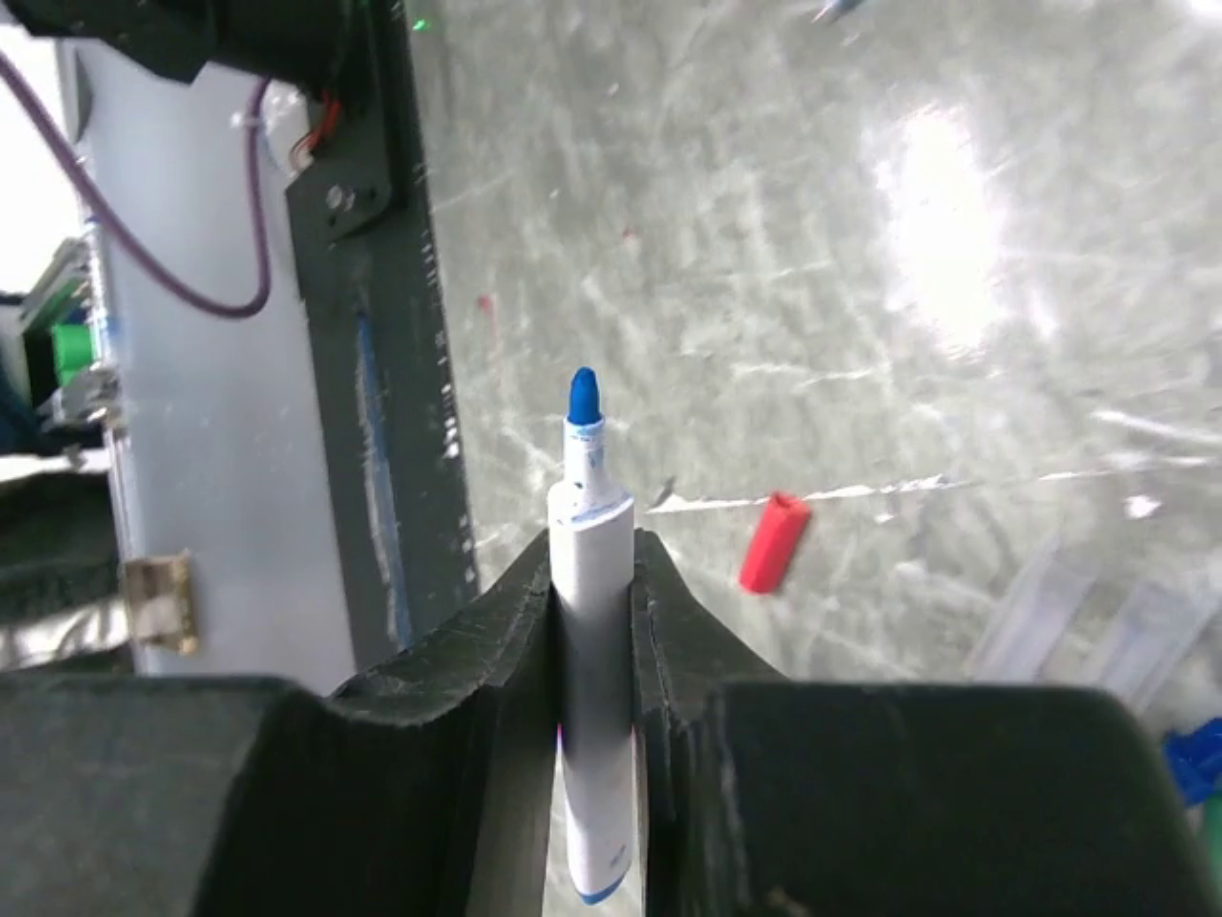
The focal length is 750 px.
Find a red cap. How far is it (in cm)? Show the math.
Position in the image: (787, 516)
Opposite edges: (751, 592), (796, 497)
Size in the image = √((796 − 751)² + (592 − 497)²) = 105 px
Real size ≈ 3.3 cm
Depth = focal length × real size / size in the image = 750 × 3.3 / 105 = 23.6 cm
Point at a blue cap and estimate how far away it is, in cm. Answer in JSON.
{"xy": [583, 396], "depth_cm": 12.4}
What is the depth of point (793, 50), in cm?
21.8
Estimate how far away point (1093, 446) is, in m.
0.176
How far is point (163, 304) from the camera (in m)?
0.590
